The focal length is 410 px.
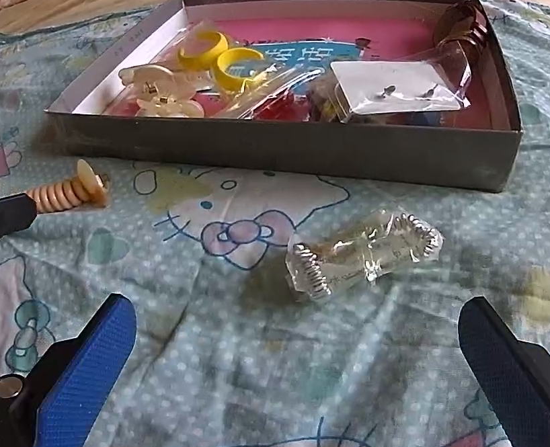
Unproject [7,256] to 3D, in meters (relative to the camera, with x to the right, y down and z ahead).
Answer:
(-0.169, 0.024, 0.221)

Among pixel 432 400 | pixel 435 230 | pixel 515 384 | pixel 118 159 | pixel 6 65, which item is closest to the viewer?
pixel 515 384

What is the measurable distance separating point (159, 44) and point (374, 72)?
0.26m

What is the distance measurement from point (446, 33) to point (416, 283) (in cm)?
21.4

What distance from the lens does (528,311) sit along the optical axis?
150 millimetres

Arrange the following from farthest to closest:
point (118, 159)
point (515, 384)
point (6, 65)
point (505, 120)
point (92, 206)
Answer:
point (6, 65), point (118, 159), point (92, 206), point (505, 120), point (515, 384)

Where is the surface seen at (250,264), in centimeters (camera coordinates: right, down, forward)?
(-1.2, 1.9, 19.5)

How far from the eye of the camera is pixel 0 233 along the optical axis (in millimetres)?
166

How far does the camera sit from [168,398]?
0.532 feet

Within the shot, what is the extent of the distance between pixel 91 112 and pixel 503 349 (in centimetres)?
31.6

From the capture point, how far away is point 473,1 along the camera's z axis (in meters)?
0.29

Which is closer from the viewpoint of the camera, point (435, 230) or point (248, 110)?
point (435, 230)

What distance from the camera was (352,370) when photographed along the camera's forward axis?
0.16 m

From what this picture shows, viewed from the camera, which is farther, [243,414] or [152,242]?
[152,242]

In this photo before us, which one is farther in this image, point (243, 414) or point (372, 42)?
point (372, 42)

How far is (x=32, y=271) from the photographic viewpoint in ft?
0.69

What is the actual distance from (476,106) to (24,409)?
27.8 cm

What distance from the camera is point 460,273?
0.17m

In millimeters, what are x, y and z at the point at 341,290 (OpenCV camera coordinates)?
(30, 30, 182)

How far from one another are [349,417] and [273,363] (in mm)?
39

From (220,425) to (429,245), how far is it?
4.57 inches

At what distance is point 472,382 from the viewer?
0.467 ft

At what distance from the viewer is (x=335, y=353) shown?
166mm
